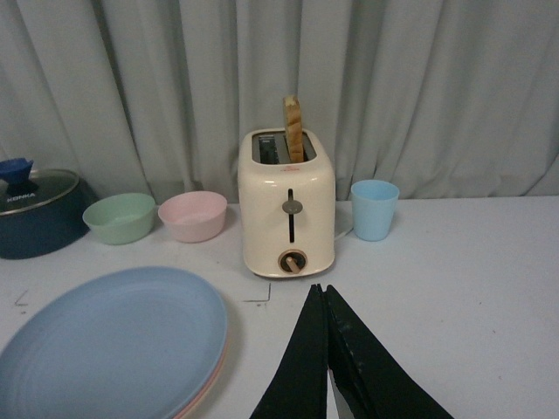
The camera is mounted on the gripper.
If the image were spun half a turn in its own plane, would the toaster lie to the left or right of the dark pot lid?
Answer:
left
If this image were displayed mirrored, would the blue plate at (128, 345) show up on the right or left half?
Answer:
right
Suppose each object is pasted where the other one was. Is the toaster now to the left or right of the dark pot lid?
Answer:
left
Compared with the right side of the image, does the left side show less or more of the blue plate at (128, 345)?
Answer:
more
